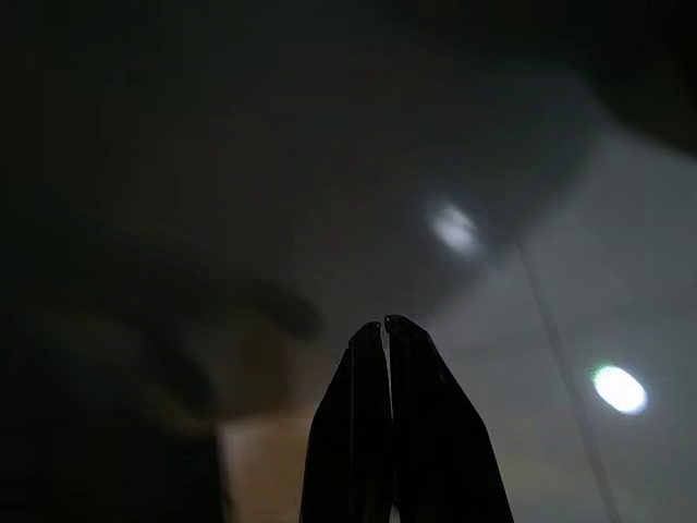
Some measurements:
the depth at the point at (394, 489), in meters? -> ~0.072 meters
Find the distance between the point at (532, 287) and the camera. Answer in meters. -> ~0.653 meters
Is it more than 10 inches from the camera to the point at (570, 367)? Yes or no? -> yes
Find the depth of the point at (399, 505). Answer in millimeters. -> ~70 millimeters
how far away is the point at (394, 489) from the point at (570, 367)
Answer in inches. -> ~25.0 inches
